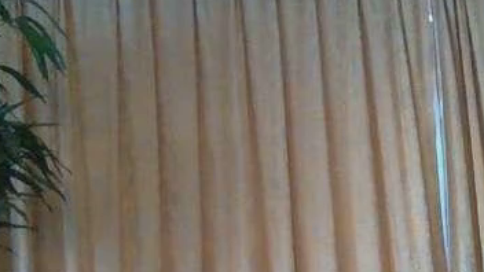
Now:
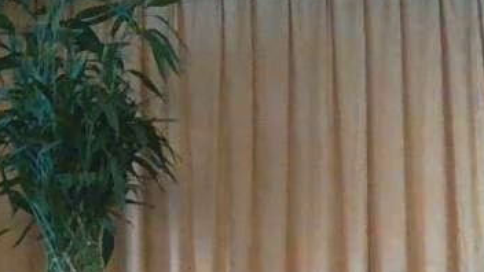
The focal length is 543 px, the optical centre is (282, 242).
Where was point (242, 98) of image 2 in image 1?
[144, 101]
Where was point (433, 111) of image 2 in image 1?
[357, 112]
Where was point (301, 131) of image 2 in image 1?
[213, 136]
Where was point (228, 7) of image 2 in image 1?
[124, 0]
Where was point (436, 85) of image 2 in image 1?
[358, 83]
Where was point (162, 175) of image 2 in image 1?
[48, 190]
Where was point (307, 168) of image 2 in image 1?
[222, 178]
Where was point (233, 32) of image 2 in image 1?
[129, 27]
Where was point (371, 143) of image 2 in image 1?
[292, 148]
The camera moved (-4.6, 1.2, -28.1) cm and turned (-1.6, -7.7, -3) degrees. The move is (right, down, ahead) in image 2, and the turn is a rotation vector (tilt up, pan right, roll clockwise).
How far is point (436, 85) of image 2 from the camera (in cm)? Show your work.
Same point in image 1: (358, 83)
Lens distortion: small
Without the rotation = (358, 83) rotated by (1.6, 7.7, 3) degrees = (444, 68)
Disparity in y = 68 - 85 = -17 px
Pixels from centre = 68 - 242 = -174 px
Depth = (focal length * move down - pixels from centre * move ahead) / disparity = (543 * 1.2 - (-174) * (-28.1)) / (-17) = (651.6 - 4889.4) / (-17) = -4237.8 / (-17) = 249.3 cm
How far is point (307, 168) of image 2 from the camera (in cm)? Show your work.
Same point in image 1: (222, 178)
Lens distortion: small
Without the rotation = (222, 178) rotated by (1.6, 7.7, 3) degrees = (299, 162)
Disparity in x = 299 - 307 = -8 px, too small to triangulate
Estimated depth ≈ 252.5 cm
